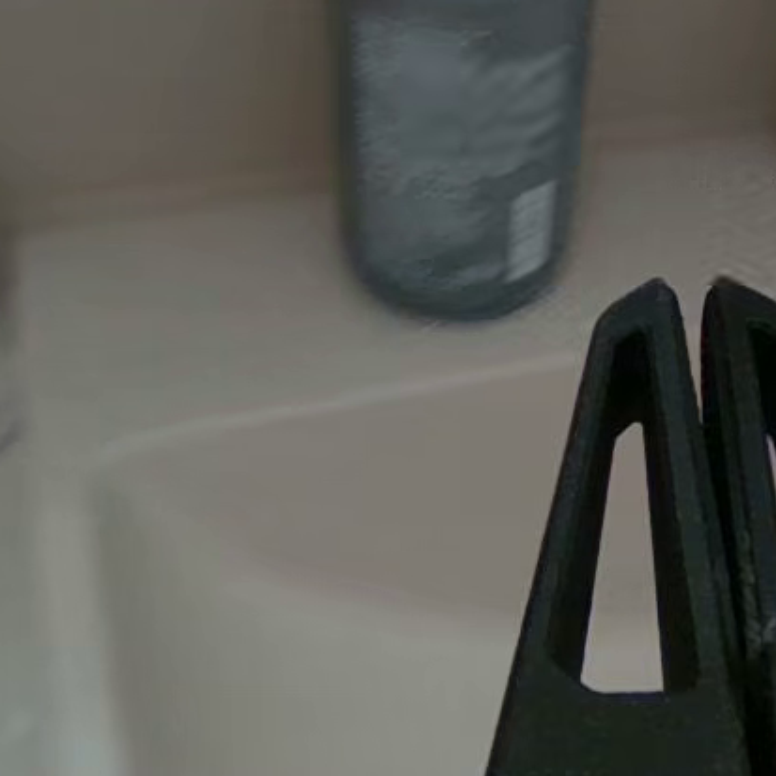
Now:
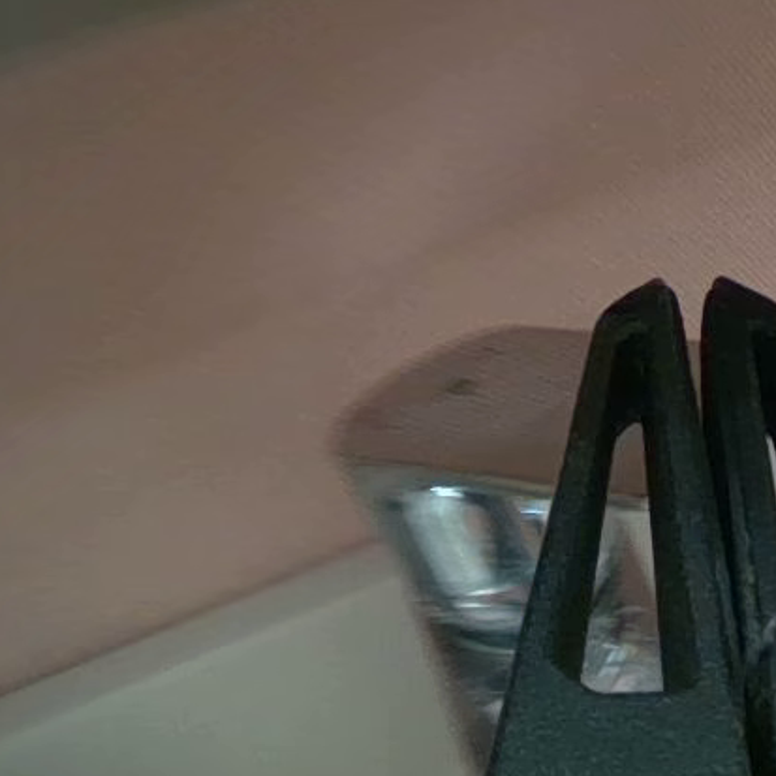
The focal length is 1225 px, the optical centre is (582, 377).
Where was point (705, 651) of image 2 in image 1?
on the gripper
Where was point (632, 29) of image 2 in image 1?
out of view
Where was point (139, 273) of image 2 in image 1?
out of view
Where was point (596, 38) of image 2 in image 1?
out of view
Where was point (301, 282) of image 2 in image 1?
out of view
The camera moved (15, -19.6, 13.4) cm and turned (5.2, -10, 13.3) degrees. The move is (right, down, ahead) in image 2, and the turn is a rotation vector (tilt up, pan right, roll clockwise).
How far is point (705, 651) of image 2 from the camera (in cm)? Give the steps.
In image 1: it moves with the camera, so can't triangulate
Depth ≈ 8.5 cm
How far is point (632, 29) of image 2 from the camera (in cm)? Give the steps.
In image 1: out of view, so can't triangulate
Depth ≈ 26.3 cm
